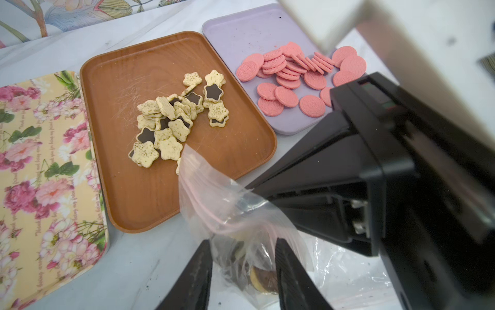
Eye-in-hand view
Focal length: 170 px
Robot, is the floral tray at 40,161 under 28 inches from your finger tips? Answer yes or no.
yes
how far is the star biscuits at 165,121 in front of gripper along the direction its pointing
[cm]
About 16.5 centimeters.
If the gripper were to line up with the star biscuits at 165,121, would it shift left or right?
Left!
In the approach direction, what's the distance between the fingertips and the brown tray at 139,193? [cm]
The brown tray at 139,193 is 10.5 centimeters ahead.
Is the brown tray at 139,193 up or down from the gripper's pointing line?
To aim directly at the brown tray at 139,193, the end effector must shift, in its own frame, down.
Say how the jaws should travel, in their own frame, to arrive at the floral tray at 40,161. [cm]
It's 26.3 centimeters left, 2.3 centimeters down and 13.1 centimeters forward.
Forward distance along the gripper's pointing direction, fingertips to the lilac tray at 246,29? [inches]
Approximately 15.4 inches.
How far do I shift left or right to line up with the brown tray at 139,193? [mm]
128 millimeters left, roughly.
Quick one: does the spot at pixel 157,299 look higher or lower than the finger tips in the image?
In the image, the spot at pixel 157,299 appears lower than the finger tips.
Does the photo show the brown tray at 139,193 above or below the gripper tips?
The brown tray at 139,193 appears above the gripper tips in the photo.
